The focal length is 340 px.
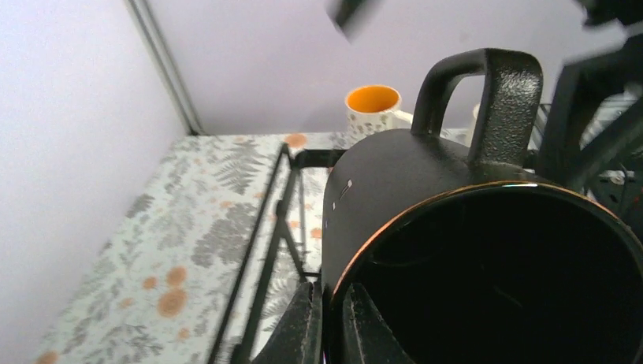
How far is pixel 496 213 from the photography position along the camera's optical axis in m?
0.137

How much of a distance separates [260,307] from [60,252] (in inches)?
17.44

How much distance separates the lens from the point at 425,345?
0.134 metres

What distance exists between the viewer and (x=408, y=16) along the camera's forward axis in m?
0.584

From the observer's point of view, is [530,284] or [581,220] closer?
[581,220]

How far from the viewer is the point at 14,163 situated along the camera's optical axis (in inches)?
16.29

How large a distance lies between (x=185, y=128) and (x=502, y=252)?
762mm

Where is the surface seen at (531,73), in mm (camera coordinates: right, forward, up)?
(57, 90, 29)

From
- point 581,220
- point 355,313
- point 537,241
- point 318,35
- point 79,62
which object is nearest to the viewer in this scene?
point 355,313

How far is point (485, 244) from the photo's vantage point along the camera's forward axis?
146 mm

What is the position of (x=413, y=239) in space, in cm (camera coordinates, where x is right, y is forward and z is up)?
(4.4, 16.2, -2.8)

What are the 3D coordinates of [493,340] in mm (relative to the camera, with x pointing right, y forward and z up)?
(64, 126, -59)

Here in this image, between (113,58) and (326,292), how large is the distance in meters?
0.634

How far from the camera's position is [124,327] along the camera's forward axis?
0.445 m

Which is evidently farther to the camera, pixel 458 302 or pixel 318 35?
pixel 318 35

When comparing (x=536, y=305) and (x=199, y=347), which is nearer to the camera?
(x=536, y=305)

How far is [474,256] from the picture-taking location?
152mm

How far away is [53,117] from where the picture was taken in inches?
18.21

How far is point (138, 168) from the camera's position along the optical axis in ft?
2.071

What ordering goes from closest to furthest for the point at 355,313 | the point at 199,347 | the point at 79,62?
the point at 355,313 < the point at 199,347 < the point at 79,62

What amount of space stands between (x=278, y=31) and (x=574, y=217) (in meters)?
0.621

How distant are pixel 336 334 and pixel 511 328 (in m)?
0.082

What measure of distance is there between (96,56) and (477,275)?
0.616 meters
